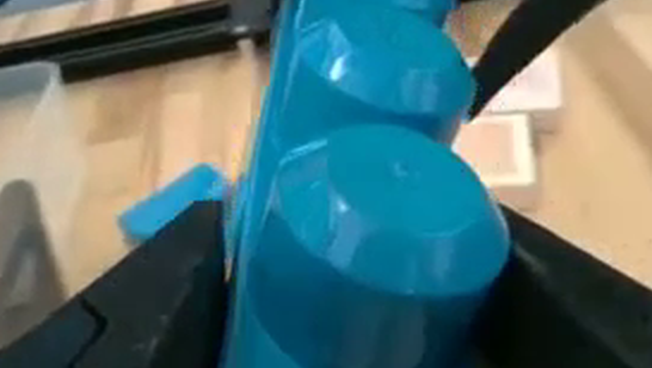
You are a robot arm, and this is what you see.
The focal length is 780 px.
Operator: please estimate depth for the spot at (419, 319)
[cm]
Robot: Approx. 8.1cm.
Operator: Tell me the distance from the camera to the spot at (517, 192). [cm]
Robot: Approx. 42.6cm.
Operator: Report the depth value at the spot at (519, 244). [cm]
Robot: Approx. 9.1cm.
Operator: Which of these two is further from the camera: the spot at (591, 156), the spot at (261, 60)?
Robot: The spot at (261, 60).
